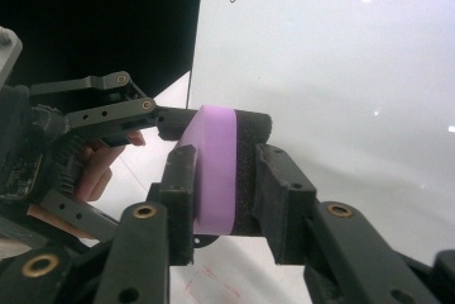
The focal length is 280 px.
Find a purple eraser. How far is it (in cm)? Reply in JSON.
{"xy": [209, 134], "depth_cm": 10.2}
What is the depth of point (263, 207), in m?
0.09
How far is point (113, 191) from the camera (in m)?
0.38
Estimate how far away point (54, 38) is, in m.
0.91
